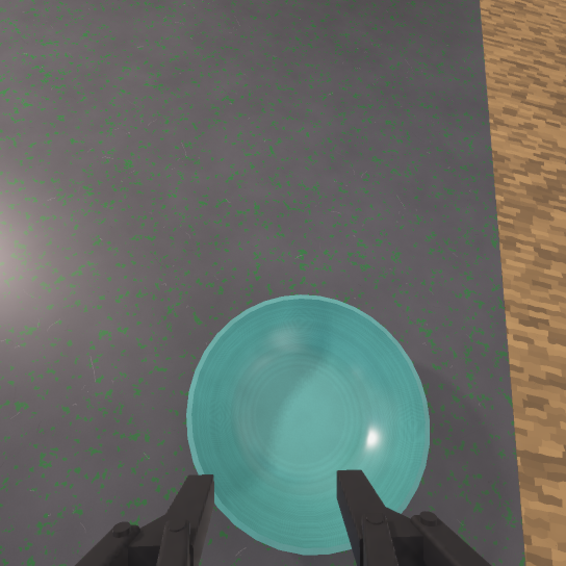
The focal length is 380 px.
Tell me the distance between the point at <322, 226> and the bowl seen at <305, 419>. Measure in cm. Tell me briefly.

It comes to 16.7 cm.

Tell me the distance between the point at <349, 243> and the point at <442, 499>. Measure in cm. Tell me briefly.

Just about 20.5 cm.

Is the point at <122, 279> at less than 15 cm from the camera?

No.

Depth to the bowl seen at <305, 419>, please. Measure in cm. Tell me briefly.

About 26.4 cm.

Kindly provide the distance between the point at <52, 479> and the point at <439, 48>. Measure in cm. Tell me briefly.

The distance is about 59.7 cm.

